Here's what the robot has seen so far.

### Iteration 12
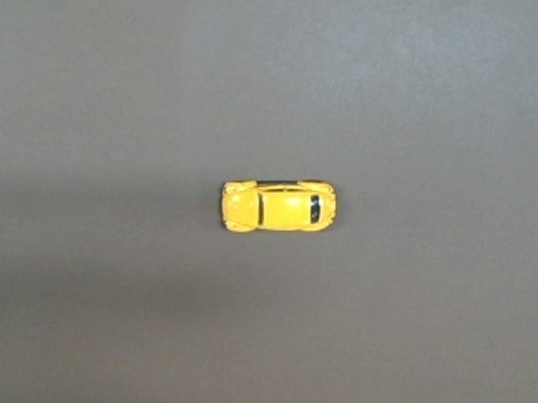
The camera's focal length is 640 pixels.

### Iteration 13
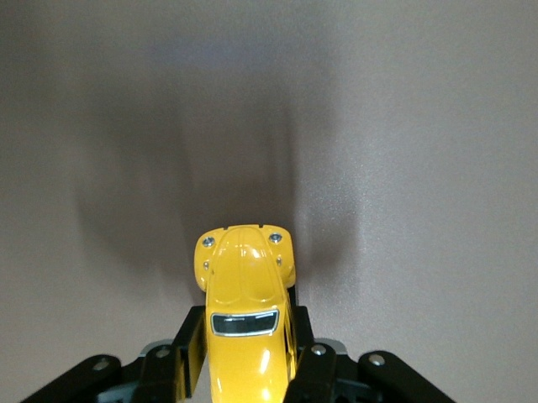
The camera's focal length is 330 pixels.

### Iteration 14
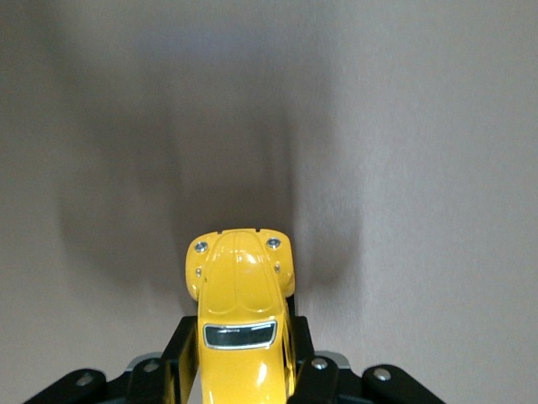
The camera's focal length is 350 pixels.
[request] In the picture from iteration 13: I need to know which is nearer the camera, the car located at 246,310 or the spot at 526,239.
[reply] That would be the car located at 246,310.
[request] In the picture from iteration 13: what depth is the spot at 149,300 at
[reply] It's roughly 6.7 in from the lens.
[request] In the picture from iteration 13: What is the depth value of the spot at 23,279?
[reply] It's roughly 6.7 in from the lens.
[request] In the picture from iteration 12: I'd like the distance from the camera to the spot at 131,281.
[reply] Maybe 24.9 in.
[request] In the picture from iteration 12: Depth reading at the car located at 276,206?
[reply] About 23.1 in from the camera.
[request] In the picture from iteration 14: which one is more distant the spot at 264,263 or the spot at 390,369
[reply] My answer is the spot at 264,263.
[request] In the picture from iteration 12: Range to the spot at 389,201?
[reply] About 24.2 in.
